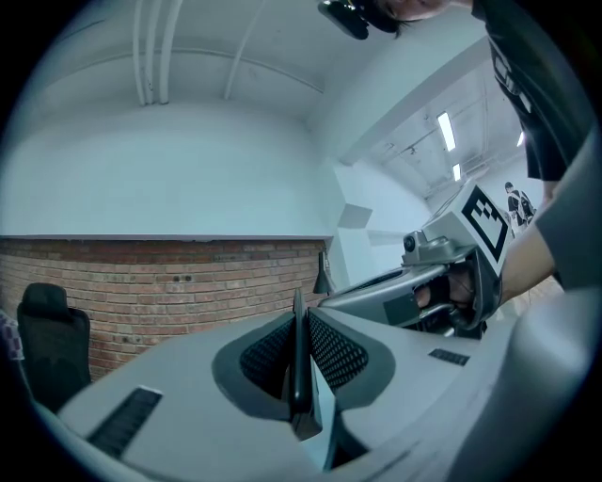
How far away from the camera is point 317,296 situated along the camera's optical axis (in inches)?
41.29

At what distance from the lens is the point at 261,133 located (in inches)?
45.30

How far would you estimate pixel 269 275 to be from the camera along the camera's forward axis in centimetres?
92.4

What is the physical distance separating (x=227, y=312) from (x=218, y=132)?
1.35 m

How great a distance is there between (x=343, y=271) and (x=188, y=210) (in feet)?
3.67

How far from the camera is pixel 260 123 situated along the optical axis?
46.75 inches

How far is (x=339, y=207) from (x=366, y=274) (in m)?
0.61

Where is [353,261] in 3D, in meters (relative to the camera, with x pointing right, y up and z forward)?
(0.421, -0.186, 1.093)

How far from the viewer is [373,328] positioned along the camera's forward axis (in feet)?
0.21

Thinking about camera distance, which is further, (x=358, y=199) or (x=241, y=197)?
(x=358, y=199)

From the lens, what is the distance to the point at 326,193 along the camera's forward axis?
119.3cm

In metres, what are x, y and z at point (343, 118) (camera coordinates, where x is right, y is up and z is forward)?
(0.421, 1.183, 1.112)

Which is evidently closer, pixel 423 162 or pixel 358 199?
pixel 358 199

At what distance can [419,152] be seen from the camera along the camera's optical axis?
2.26m

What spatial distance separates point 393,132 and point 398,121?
1534mm

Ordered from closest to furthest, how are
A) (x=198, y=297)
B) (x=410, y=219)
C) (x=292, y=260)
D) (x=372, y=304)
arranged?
(x=372, y=304)
(x=198, y=297)
(x=292, y=260)
(x=410, y=219)

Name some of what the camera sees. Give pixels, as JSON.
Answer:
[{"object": "calculator", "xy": [296, 391]}]

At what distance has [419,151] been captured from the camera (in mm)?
2227
